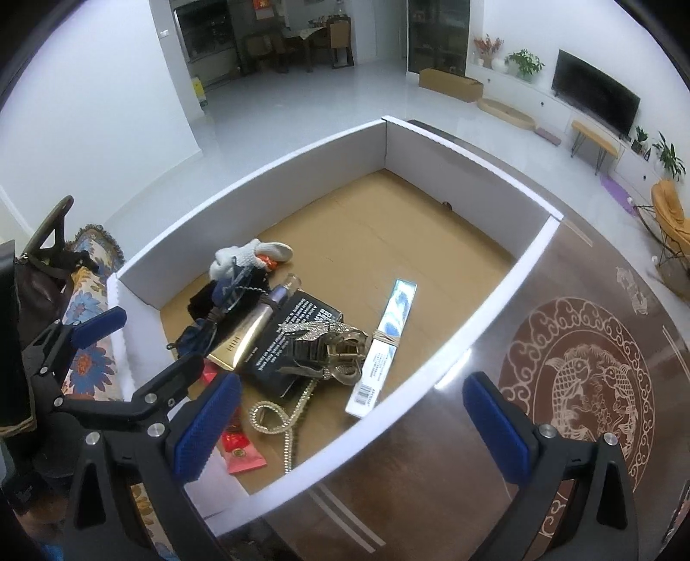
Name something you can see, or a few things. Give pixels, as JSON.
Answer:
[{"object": "pale fish medallion", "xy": [583, 380]}]

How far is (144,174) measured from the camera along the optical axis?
5.431ft

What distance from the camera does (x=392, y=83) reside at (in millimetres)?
2464

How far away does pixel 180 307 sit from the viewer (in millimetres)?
351

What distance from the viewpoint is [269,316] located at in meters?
0.296

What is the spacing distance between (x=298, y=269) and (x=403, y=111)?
245.3 cm

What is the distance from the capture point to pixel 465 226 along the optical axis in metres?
0.390

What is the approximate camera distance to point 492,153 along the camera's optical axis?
5.451ft

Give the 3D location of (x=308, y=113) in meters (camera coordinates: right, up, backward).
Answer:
(-0.393, 1.781, -2.100)

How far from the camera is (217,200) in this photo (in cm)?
31.1

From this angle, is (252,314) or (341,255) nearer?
(252,314)

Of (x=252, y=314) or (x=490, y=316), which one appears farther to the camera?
(x=252, y=314)

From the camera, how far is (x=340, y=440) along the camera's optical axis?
16.4 centimetres

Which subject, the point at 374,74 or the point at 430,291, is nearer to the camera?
the point at 430,291

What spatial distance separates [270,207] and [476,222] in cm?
32.8

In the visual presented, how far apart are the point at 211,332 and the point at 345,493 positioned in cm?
23.0

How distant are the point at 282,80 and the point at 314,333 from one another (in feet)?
13.750

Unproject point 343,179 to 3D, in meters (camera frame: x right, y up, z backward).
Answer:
(-0.009, 0.209, -0.439)
